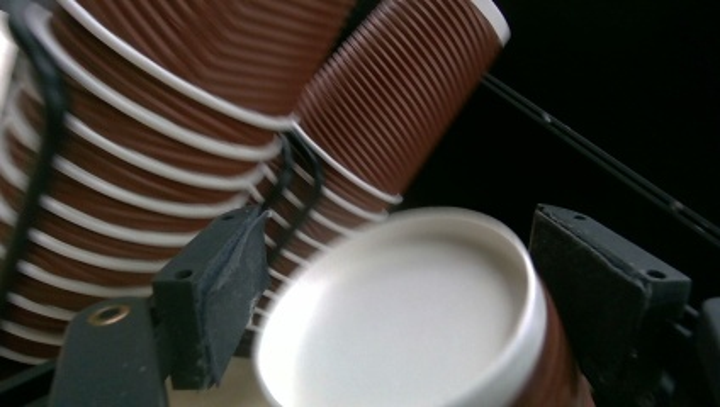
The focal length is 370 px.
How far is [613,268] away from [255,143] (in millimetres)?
114

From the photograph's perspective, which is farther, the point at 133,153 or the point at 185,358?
the point at 133,153

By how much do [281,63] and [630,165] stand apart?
1.167 meters

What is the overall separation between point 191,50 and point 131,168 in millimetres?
42

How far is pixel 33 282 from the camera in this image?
0.126 m

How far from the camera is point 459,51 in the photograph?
0.194 m

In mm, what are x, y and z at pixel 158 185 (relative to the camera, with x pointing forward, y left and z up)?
(121, 67, 6)

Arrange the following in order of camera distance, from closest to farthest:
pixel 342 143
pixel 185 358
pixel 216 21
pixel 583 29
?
pixel 185 358, pixel 216 21, pixel 342 143, pixel 583 29

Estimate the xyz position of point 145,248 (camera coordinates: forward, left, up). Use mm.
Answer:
(135, 79, -16)

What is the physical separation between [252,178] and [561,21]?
4.116ft

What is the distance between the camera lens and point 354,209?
201mm

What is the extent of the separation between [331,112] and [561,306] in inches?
5.64

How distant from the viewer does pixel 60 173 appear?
4.40 inches

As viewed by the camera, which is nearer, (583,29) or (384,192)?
(384,192)

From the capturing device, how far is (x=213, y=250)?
0.074 m

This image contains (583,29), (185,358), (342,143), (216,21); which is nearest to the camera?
(185,358)

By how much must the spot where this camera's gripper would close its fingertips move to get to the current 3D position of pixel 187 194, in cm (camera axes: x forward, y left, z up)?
(1.6, 7.0, 1.1)

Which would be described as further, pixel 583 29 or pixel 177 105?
pixel 583 29

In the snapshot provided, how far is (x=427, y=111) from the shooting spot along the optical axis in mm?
199

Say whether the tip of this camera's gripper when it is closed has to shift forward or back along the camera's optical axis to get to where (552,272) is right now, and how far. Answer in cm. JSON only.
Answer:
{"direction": "back", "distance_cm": 2.8}

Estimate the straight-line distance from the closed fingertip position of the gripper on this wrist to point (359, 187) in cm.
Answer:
8.5

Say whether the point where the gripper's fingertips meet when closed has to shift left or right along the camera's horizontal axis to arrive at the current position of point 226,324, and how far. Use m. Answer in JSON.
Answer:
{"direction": "left", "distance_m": 0.037}

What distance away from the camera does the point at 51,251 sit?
0.122 m

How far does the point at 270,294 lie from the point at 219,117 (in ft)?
0.418

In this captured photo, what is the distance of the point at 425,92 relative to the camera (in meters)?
0.194

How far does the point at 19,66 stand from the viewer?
0.114 m

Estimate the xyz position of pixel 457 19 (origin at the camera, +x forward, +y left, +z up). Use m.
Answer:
(0.189, -0.050, 0.095)
